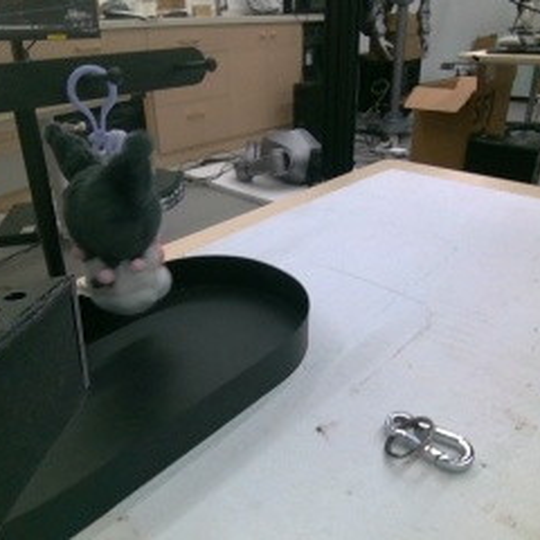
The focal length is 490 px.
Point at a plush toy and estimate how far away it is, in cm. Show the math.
Position in the image: (111, 199)
Edges: (67, 222), (160, 209)
Size in the image = √((160 - 67)² + (222 - 209)²) = 94 px
Physical size ≈ 5.8 cm
Depth = focal length · physical size / size in the image = 490 · 5.8 / 94 = 30.2 cm
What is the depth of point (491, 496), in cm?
24.0
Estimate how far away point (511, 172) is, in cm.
211.0
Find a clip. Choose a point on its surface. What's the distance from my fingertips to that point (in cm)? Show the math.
Where the fingertips would meet: pixel (309, 302), depth ≈ 11.4 cm
Clip: pixel (415, 435), depth ≈ 26.9 cm
Forward = object depth - fingertip depth = 26.9 - 11.4 = 15.5 cm
Right of the fingertips ≈ 7.1 cm
Down from the fingertips ≈ 8.4 cm
Distance = √(forward² + right² + down²) = √(15.5² + 7.1² + 8.4²) = 19.0 cm
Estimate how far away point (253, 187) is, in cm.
253.7
